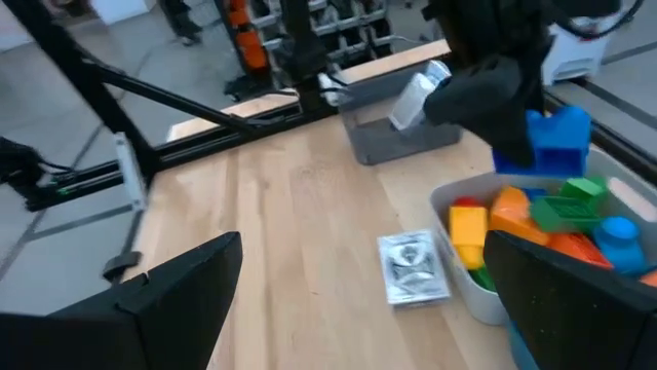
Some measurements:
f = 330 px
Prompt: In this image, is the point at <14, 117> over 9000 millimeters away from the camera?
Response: no

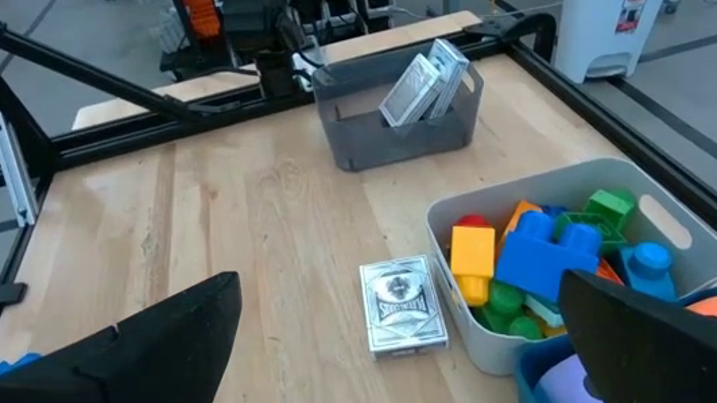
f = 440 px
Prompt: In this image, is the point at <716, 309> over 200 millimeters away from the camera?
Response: yes

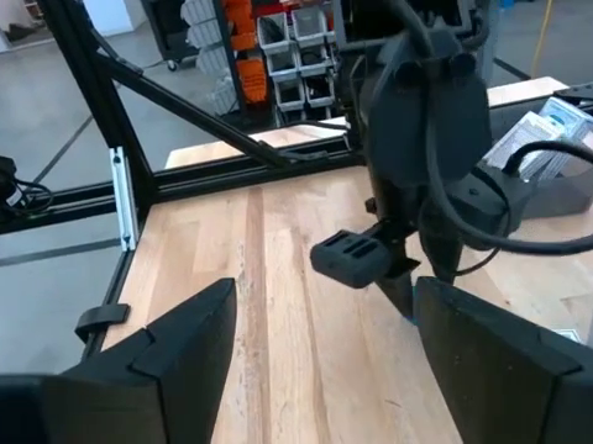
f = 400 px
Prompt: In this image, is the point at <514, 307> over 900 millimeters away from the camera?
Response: no

